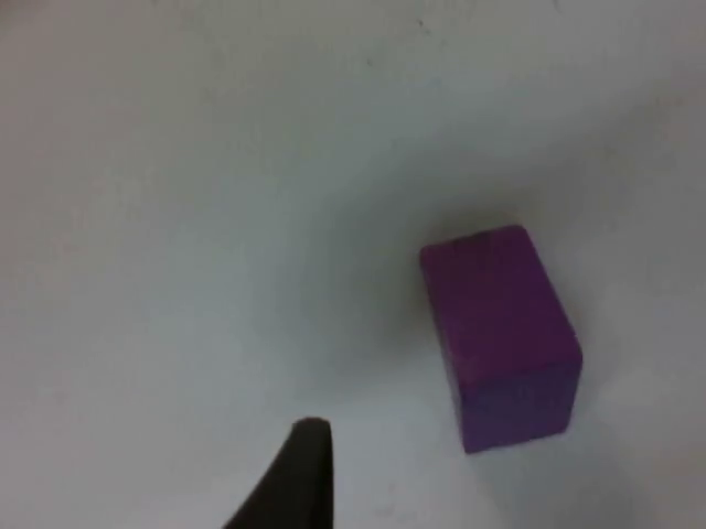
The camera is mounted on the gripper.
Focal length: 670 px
What's the overall length of the purple block?
Answer: Around 0.057 m long.
Is the purple block small enough across to fit a 0.07 m opening? Yes or no?
Answer: yes
What's the depth of the purple block in this frame?
Answer: The purple block sits about 0.157 m away.
